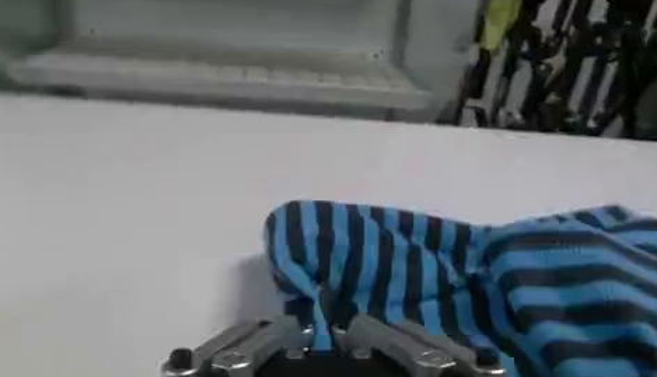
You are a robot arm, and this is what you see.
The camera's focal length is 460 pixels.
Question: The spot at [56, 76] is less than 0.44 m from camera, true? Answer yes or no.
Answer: No

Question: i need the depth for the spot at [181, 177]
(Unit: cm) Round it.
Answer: 38 cm

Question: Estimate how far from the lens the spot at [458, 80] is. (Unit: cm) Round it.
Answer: 95 cm

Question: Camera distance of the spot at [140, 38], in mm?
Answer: 1231 mm

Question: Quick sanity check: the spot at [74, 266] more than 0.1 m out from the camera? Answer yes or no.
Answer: Yes

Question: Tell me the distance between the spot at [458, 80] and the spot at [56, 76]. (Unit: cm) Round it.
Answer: 82 cm

